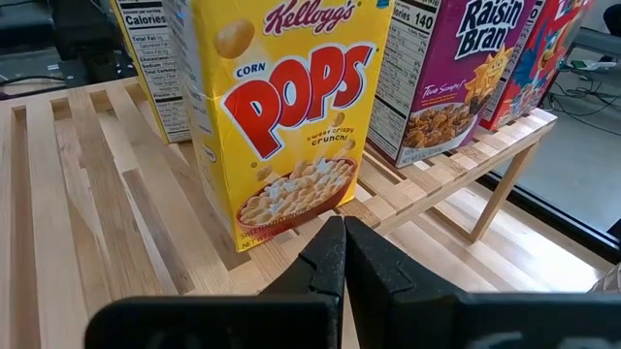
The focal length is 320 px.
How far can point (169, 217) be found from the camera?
0.539ft

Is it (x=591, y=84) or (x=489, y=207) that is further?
(x=591, y=84)

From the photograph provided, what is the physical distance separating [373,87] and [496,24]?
0.086 meters

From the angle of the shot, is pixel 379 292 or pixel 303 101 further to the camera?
pixel 303 101

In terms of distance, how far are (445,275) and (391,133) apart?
0.717 feet

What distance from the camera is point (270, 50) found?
0.323ft

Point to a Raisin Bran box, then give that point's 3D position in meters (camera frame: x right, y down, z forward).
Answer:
(456, 79), at (0.079, -0.055, 0.176)

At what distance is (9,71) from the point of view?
0.655 meters

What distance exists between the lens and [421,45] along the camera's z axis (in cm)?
15.6

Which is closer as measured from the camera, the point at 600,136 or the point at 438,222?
the point at 438,222

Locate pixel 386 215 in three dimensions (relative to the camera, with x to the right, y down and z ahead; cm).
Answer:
(3.9, 2.2, 17.4)

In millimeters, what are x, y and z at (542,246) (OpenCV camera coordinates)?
(275, 86, 376)

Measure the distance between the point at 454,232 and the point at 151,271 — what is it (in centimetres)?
35.0

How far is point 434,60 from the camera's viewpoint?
0.522 feet

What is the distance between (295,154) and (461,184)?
135 mm

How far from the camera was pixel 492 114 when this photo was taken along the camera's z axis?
9.34 inches

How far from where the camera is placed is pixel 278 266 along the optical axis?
0.480 ft

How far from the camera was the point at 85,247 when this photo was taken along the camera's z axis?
147mm
